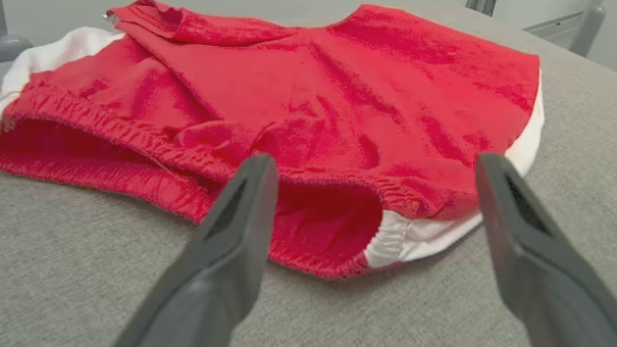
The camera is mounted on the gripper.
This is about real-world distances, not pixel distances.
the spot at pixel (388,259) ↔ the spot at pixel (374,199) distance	3 cm
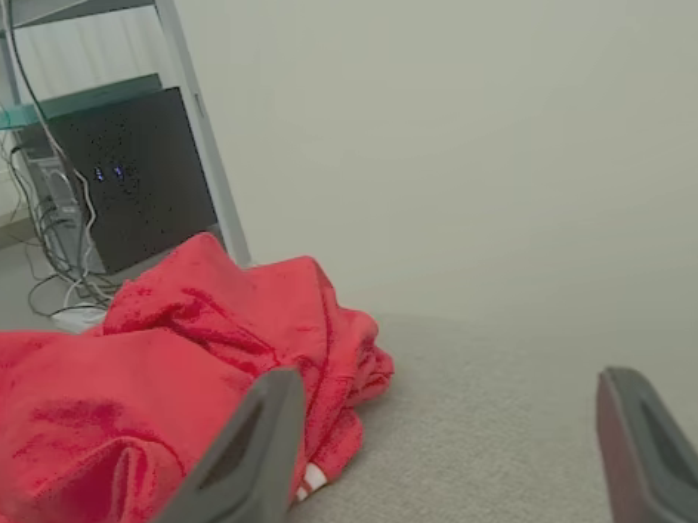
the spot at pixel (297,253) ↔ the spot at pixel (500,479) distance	84 cm
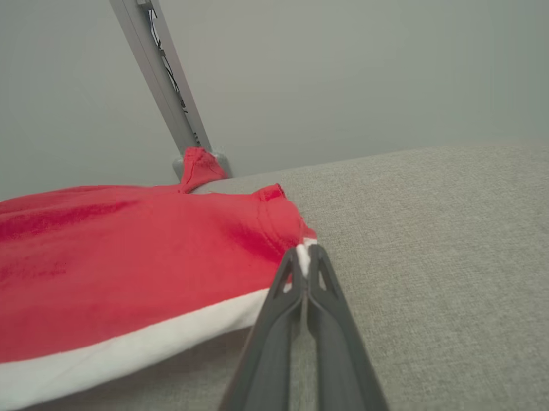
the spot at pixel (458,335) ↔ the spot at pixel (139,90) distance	57 cm
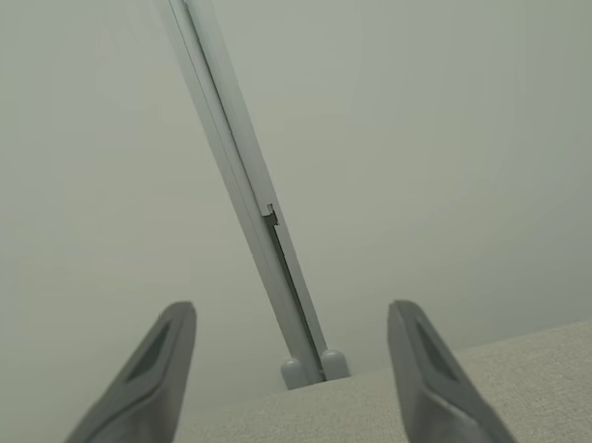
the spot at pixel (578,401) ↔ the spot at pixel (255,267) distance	51 cm
